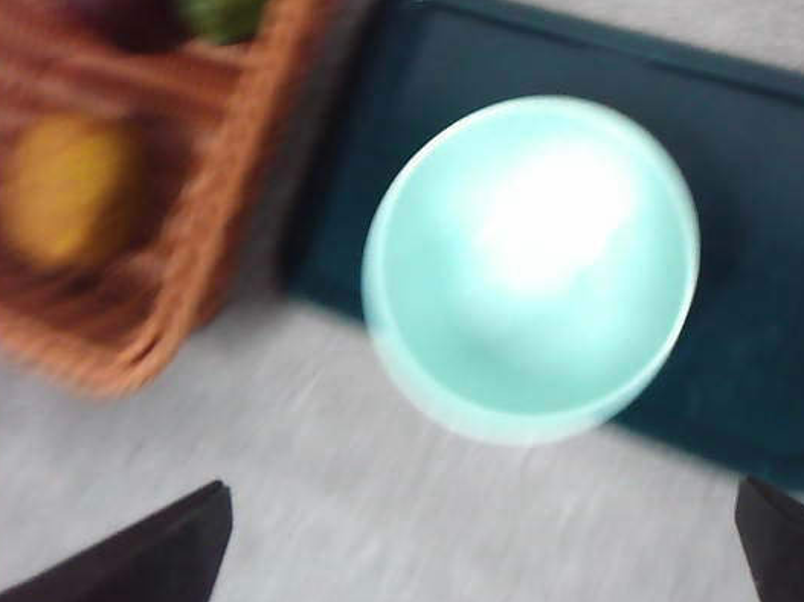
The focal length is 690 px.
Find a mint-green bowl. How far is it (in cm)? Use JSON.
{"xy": [530, 261], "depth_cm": 30.3}
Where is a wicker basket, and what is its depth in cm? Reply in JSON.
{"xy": [102, 331], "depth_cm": 30.0}
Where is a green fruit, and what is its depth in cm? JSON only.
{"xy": [218, 3], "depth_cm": 29.5}
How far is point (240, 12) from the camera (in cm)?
29.9
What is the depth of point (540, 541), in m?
0.30
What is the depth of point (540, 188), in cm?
28.9
